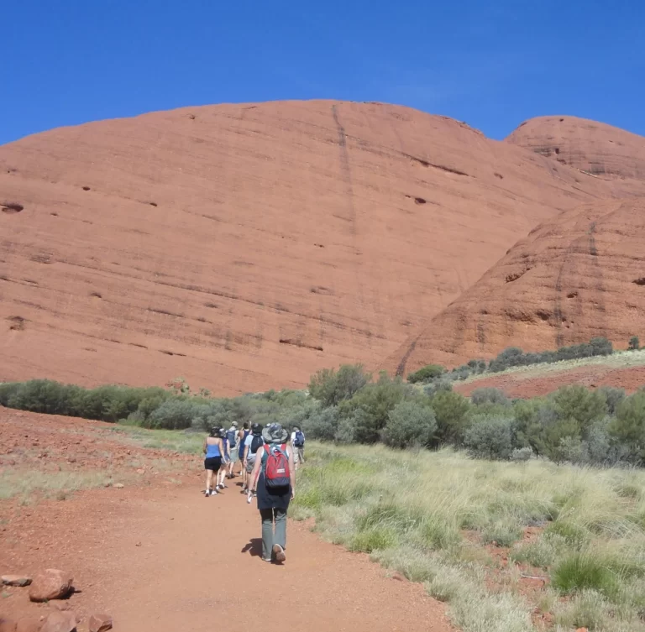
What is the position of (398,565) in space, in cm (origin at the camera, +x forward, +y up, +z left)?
(495, -209, -64)

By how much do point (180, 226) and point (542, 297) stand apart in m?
27.1

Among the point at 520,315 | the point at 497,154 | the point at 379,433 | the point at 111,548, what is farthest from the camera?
the point at 497,154

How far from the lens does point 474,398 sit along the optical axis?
66.1 feet

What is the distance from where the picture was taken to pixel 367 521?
616cm

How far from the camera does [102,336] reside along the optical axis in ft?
127

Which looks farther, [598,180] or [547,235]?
[598,180]

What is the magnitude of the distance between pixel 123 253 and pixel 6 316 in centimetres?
905

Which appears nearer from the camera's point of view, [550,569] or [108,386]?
[550,569]

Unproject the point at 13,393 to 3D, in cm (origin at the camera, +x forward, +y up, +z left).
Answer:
(2661, -349, 1393)

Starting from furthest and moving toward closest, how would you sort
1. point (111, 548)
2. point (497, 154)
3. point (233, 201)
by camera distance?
1. point (497, 154)
2. point (233, 201)
3. point (111, 548)

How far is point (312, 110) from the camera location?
198ft

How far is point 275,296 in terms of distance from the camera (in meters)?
44.1

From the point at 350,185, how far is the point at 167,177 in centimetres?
1634

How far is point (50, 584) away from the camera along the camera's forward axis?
164 inches

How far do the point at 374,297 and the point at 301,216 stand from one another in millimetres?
9591

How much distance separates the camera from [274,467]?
5.62 metres

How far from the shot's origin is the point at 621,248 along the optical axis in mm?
36719

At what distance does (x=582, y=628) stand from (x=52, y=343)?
1473 inches

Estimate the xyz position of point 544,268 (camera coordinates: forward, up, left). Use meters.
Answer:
(37.62, 3.00, -14.17)

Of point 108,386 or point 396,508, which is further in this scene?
point 108,386

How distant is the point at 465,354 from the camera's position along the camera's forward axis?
35.4 meters

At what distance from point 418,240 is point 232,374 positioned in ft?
75.3
